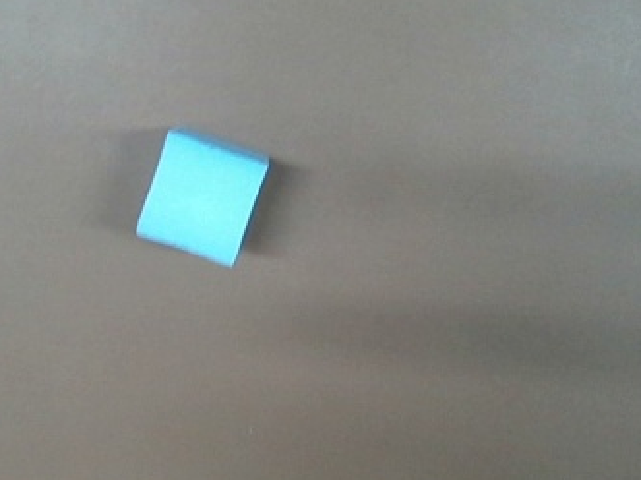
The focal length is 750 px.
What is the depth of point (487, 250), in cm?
48.3
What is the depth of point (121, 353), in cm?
50.7
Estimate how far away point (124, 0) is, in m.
0.459
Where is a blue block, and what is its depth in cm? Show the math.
Pixel: (206, 180)
Endpoints: (184, 250), (220, 142)
Size in the image = sqrt((220 - 184)^2 + (250 - 142)^2) = 114 px
Actual size ≈ 6.4 cm
Depth = focal length * actual size / size in the image = 750 * 6.4 / 114 = 42.1 cm
